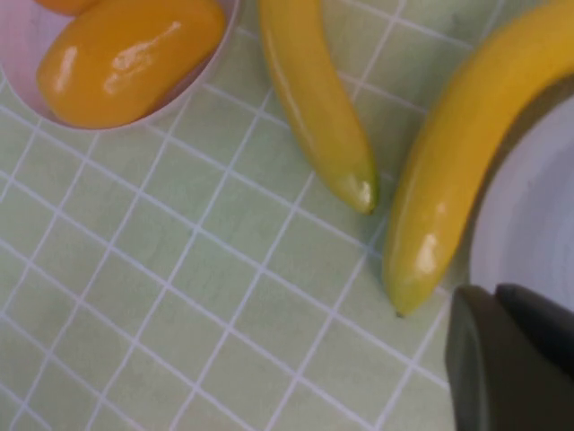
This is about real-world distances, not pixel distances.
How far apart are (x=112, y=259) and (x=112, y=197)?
0.132ft

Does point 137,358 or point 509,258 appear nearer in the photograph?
point 509,258

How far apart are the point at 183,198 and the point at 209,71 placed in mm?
80

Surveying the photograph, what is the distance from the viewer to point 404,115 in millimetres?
299

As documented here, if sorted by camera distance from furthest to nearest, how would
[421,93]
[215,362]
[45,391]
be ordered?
[45,391], [215,362], [421,93]

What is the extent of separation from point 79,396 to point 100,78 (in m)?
0.202

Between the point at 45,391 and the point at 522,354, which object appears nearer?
the point at 522,354

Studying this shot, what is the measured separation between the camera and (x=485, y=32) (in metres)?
0.287

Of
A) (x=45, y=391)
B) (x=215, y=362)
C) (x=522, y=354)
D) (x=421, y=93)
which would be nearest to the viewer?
(x=522, y=354)

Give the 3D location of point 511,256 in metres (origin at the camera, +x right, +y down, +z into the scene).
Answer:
(0.111, 0.014, 0.269)

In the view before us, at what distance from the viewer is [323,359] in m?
0.303

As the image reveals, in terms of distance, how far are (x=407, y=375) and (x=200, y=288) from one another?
0.430 ft

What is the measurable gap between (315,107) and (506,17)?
0.358ft

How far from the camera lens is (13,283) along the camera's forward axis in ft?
1.257

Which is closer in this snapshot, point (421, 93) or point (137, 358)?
point (421, 93)

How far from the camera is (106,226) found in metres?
0.360

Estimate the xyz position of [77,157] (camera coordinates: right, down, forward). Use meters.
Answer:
(-0.141, -0.047, 0.372)

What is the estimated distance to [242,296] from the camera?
1.058 feet

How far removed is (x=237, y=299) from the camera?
0.324 m

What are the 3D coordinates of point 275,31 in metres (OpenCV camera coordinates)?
(-0.005, -0.103, 0.289)

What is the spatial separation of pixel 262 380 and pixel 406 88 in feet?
0.601

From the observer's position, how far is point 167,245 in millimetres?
343

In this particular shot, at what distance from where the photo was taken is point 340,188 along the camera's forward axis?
0.284 meters
